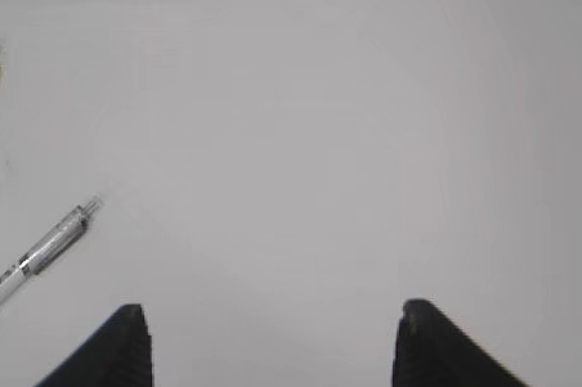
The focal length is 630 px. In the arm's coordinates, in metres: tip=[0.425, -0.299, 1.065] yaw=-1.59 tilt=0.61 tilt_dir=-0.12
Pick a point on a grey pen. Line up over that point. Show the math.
Grey pen: at (70, 230)
Where the gripper would land: (230, 306)
Gap right in the picture ≈ -0.102 m
Gap up in the picture ≈ 0.048 m
Picture right, in the arm's axes = (cos(yaw), sin(yaw)) = (cos(-1.59), sin(-1.59)) = (-0.019, -1.000)
Picture up, in the arm's axes = (-sin(yaw), cos(yaw)) = (1.000, -0.019)
Move = gap right × picture right + gap up × picture up = -0.102 × (-0.019, -1.000) + 0.048 × (1.000, -0.019) = (0.050, 0.101) m
New position = tip + move = (0.425, -0.299) + (0.050, 0.101) = (0.475, -0.198) m
Length of the move = √(0.050² + 0.101²) = 0.113 m
Lined up before moving (within 0.02 m)? 0.113 ≥ 0.02, so no
